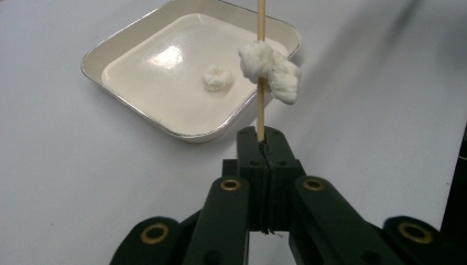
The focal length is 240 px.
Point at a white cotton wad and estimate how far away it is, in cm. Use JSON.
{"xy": [218, 77], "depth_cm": 18.9}
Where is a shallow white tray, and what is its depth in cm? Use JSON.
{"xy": [150, 63], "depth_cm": 22.1}
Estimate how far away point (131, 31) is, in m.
0.23
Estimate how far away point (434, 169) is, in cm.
15.1
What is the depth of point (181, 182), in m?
0.15
